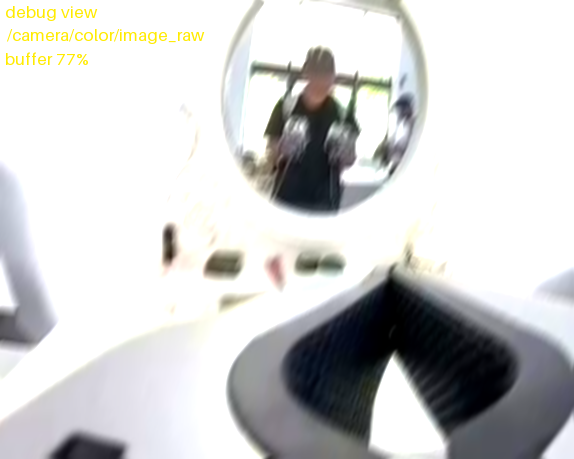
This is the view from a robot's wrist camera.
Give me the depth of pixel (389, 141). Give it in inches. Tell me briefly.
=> 24.0 inches or so.
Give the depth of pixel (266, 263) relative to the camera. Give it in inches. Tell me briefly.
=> 25.9 inches from the camera.
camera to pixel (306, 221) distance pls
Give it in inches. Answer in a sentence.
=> That's 25.7 inches.
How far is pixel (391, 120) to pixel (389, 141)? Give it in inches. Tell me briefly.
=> Somewhere around 2.0 inches.
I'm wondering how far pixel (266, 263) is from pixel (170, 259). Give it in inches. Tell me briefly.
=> About 7.7 inches.
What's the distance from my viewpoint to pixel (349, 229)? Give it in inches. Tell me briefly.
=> Looks like 25.8 inches.
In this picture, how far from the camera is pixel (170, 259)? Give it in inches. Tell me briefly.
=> Around 25.0 inches.
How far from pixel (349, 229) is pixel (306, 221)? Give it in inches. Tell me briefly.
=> roughly 3.9 inches
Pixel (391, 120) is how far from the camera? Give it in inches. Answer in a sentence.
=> That's 23.3 inches.
